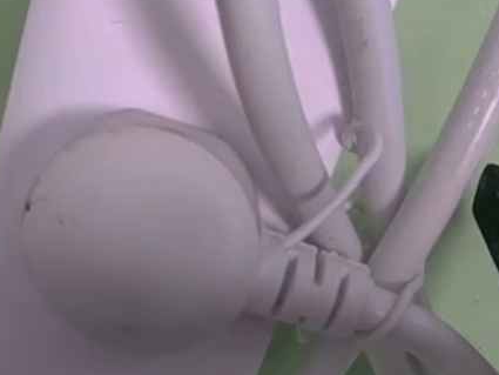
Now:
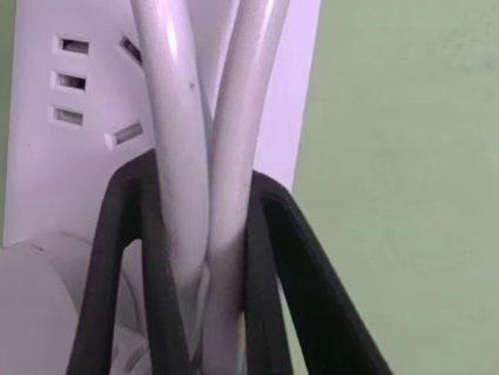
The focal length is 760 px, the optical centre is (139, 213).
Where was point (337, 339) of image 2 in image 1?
on the gripper
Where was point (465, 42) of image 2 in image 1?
out of view
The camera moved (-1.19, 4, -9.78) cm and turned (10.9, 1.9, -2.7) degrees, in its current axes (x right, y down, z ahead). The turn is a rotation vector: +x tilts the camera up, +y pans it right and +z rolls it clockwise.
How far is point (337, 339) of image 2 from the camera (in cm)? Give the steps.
Same point in image 1: it moves with the camera, so can't triangulate
Depth ≈ 12.0 cm
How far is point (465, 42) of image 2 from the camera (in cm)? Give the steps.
Same point in image 1: out of view, so can't triangulate
Depth ≈ 22.8 cm
